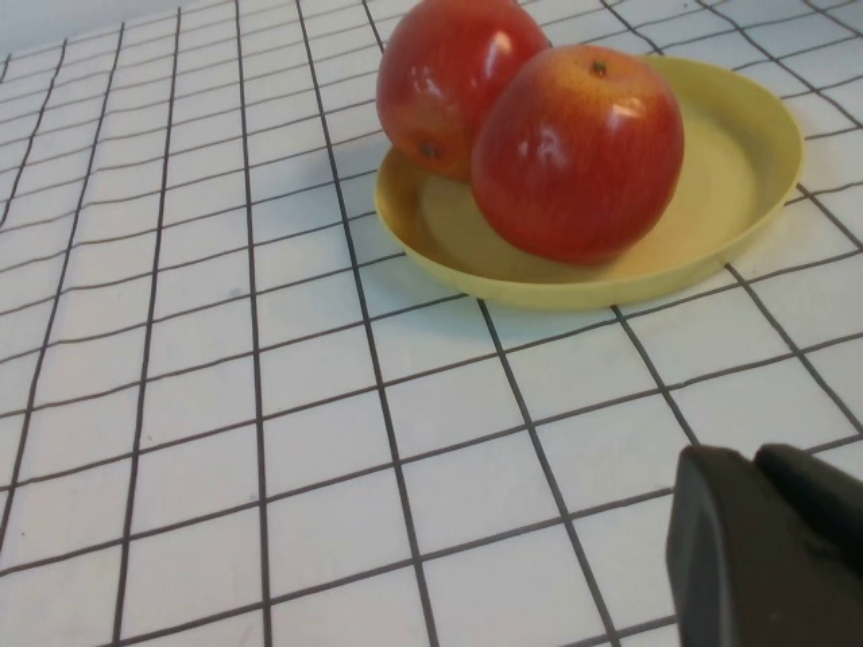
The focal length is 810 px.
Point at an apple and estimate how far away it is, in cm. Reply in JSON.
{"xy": [580, 148], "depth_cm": 28.7}
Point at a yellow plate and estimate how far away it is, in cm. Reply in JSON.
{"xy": [745, 140], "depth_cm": 36.7}
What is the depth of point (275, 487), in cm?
28.7
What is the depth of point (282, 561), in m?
0.264
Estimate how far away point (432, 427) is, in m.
0.292
